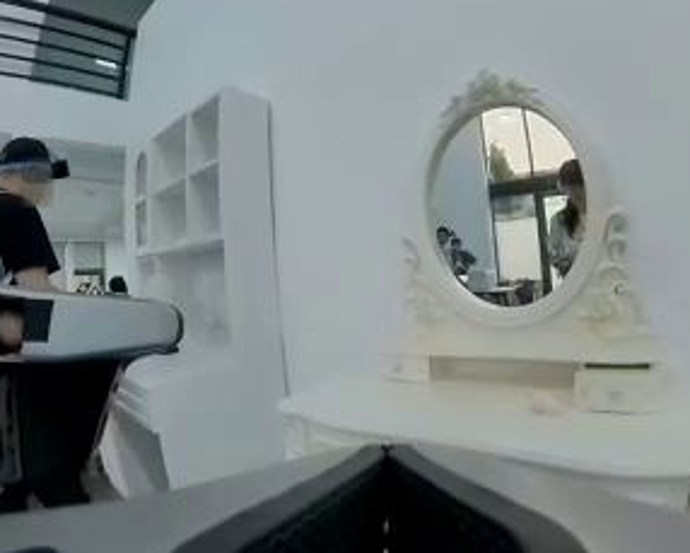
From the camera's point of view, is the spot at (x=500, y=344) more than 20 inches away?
yes

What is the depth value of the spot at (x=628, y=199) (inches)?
28.1 inches

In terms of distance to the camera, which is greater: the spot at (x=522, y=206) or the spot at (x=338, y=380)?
the spot at (x=338, y=380)

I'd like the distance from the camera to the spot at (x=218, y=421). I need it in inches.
52.8 inches

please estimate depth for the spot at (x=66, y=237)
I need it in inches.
131.6 inches

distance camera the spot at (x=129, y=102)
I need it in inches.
120.5 inches

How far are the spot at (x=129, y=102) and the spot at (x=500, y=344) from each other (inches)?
148.1 inches

